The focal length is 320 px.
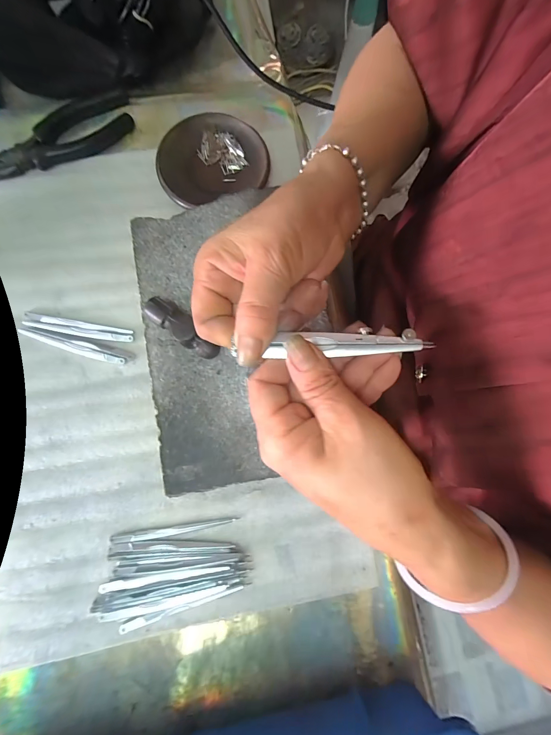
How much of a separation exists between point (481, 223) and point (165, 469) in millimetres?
256

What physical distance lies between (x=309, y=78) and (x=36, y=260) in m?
1.151

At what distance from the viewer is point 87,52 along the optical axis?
1.109ft

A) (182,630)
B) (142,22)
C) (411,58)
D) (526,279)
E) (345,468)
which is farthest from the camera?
(142,22)

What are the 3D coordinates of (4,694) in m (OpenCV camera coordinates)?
(-0.214, 0.257, 0.254)

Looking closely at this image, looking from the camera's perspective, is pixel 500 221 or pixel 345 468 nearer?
pixel 345 468

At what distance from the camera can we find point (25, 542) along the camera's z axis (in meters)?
0.272

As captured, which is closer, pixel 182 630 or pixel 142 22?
pixel 182 630

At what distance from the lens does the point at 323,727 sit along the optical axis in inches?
9.13

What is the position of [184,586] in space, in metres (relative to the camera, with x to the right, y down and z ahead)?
(-0.076, 0.182, 0.269)

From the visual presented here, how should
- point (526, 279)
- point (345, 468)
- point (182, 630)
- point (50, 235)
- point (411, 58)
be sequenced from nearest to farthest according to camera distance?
point (345, 468)
point (526, 279)
point (411, 58)
point (182, 630)
point (50, 235)

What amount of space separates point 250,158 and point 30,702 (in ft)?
1.709

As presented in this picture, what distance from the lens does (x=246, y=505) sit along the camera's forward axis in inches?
11.46

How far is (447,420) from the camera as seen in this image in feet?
0.715

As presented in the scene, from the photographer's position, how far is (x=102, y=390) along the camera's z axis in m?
0.299

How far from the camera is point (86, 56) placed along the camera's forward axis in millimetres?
340

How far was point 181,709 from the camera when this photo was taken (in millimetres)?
260

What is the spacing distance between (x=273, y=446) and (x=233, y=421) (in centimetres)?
9.3

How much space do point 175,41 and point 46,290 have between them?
0.330 metres

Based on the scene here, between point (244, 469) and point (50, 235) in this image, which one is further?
point (50, 235)

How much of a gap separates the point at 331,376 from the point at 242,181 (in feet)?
0.905

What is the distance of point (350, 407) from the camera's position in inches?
6.18

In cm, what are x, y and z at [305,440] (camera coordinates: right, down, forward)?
(1.5, 3.5, 15.7)
